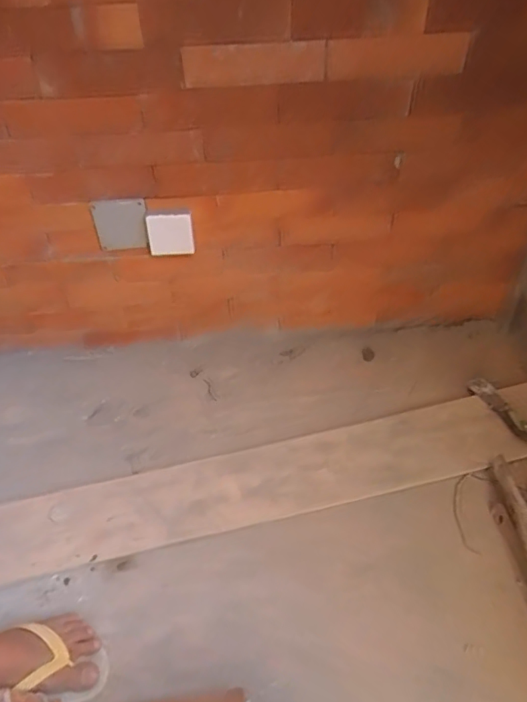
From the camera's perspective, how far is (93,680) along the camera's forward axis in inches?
27.42

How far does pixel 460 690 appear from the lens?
27.21 inches

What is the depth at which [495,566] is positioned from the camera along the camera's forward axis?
81.0 centimetres

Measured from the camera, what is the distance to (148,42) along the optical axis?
80.2 cm

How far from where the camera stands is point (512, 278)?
41.33 inches

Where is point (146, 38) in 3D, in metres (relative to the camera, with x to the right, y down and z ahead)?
(-0.181, -0.483, 0.800)

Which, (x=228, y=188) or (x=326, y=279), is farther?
(x=326, y=279)

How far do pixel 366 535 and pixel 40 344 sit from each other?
80.6cm

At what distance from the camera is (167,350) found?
46.35 inches

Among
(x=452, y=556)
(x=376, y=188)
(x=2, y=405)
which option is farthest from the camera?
(x=2, y=405)

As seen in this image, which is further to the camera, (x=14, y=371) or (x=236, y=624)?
(x=14, y=371)

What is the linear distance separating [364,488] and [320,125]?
640mm

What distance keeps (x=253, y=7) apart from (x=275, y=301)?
544 millimetres

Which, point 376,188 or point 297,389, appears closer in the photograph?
point 376,188

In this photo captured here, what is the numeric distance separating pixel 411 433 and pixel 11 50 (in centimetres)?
93.6

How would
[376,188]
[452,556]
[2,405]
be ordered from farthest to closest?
[2,405] → [376,188] → [452,556]

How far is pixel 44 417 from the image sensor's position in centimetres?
102.8

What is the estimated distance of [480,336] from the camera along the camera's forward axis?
1.118m

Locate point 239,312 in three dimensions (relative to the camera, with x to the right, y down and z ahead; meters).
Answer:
(-0.053, -0.085, 1.141)

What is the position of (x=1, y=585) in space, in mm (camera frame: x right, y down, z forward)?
(-403, 361, 798)

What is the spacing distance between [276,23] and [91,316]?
2.237 feet

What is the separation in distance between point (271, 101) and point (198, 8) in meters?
0.172

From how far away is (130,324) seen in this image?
116.3 centimetres
